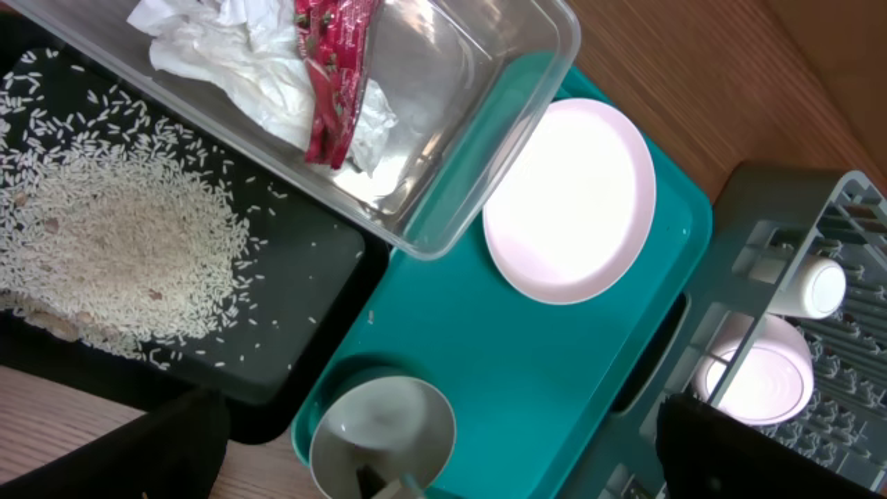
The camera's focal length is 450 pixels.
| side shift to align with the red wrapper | left 0.070m |
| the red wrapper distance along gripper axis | 0.248m |
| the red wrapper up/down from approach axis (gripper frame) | up 0.078m |
